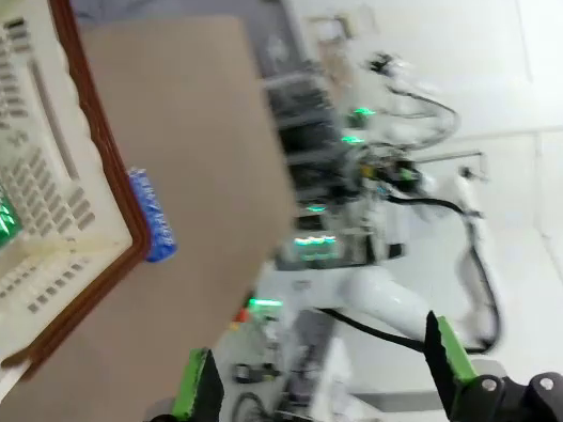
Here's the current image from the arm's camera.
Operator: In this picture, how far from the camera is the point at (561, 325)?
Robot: ~101.9 inches.
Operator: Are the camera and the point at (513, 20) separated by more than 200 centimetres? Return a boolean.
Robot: True
